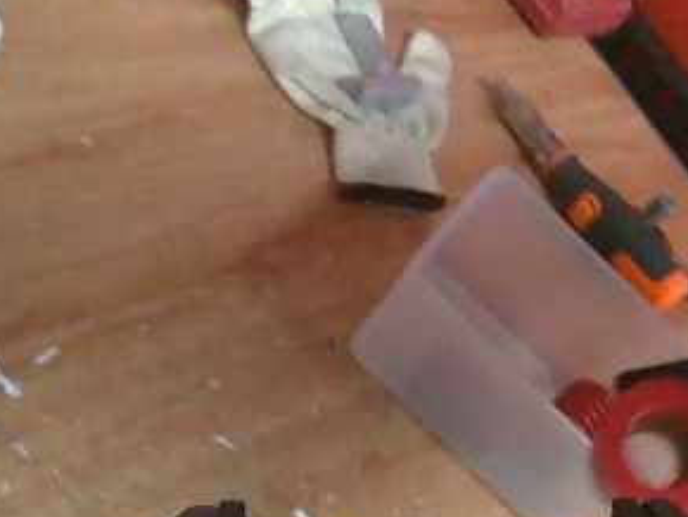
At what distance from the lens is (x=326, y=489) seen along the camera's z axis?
0.394 meters

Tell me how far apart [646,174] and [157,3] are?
0.378m

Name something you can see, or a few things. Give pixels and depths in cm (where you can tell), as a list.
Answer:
- translucent white block (499, 349)
- work glove (345, 62): 55.0 cm

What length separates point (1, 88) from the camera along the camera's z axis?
1.380ft

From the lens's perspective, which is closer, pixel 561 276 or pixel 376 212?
pixel 561 276

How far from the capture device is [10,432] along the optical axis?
13.47 inches

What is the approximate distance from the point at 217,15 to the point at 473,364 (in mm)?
256

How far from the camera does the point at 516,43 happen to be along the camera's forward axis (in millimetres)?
682

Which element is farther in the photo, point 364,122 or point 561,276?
point 364,122

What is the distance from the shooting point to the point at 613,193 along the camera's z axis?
57.3 centimetres

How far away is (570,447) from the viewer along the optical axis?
0.388 metres

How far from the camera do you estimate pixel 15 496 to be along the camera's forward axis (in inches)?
13.03

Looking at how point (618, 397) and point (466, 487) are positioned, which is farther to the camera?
point (466, 487)

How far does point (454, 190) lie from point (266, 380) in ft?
0.635

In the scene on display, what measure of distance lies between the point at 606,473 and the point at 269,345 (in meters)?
0.234

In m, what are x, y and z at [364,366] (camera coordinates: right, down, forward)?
(0.010, 0.050, 0.437)

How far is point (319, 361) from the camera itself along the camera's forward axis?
0.429 m

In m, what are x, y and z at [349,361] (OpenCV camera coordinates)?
(0.004, 0.048, 0.438)
